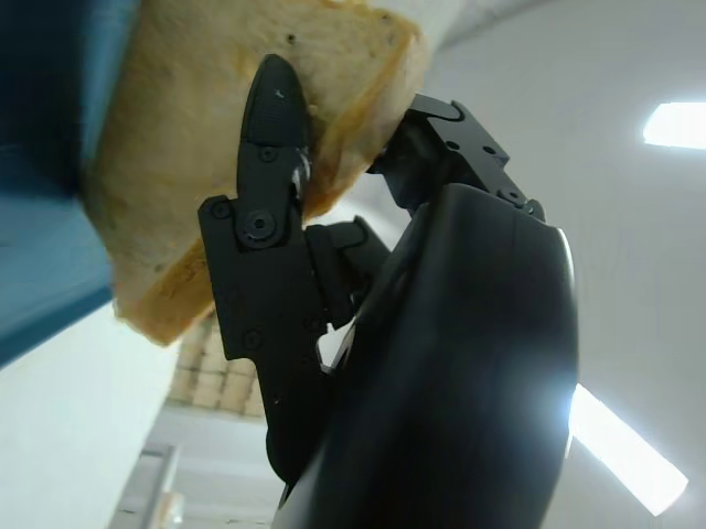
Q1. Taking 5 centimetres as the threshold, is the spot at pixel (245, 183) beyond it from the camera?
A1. Yes.

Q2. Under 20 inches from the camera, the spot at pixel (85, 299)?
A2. Yes.

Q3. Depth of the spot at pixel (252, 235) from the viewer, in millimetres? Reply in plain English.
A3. The range from the camera to the spot at pixel (252, 235) is 77 millimetres.

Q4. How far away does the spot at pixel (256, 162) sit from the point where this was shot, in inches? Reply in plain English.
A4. The range from the camera to the spot at pixel (256, 162) is 3.2 inches.

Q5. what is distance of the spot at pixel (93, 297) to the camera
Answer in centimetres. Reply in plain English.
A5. The spot at pixel (93, 297) sits 22.9 centimetres from the camera.

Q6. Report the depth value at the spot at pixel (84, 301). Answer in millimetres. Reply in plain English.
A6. The distance between the lens and the spot at pixel (84, 301) is 219 millimetres.

